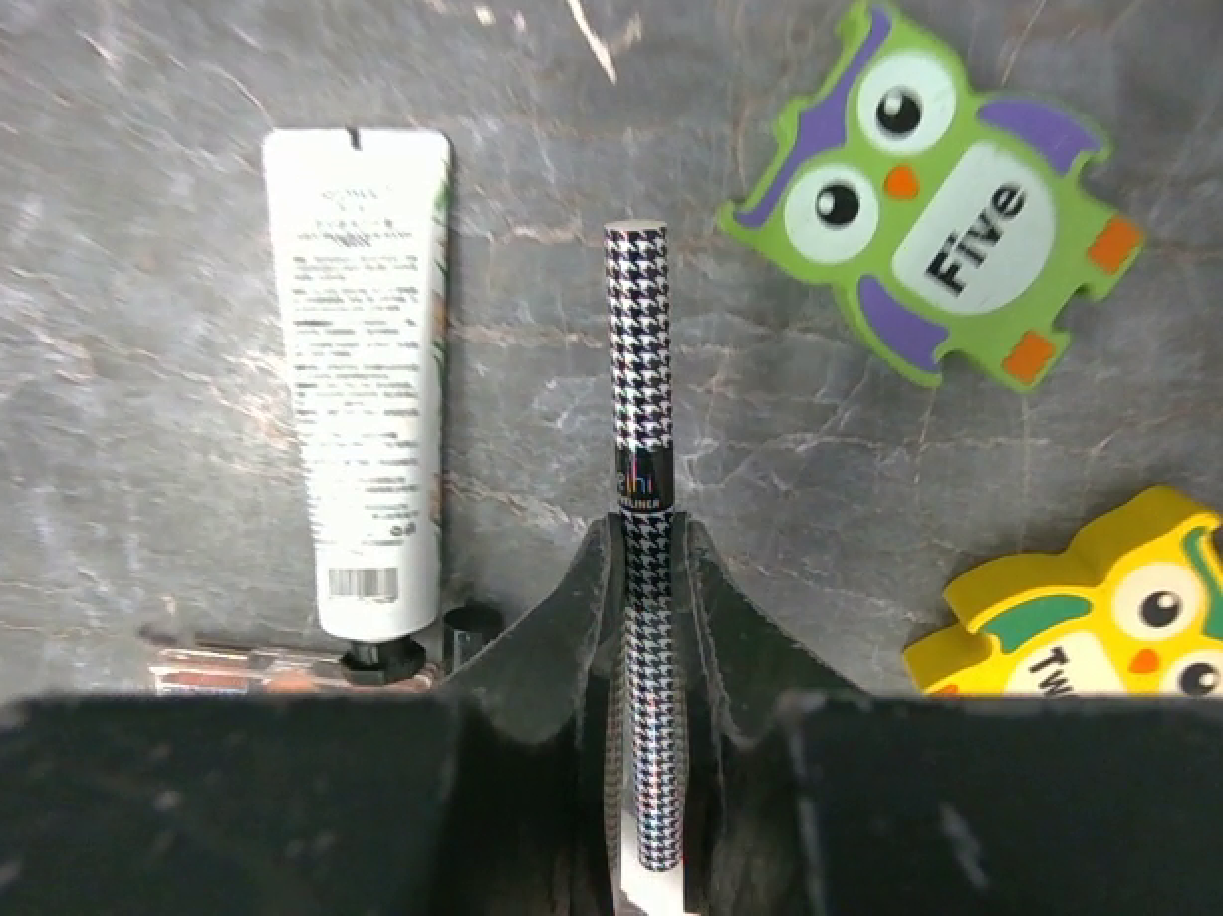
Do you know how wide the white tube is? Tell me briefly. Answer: For the white tube, the width is 30 millimetres.
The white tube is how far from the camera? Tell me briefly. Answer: In this image, the depth of the white tube is roughly 173 millimetres.
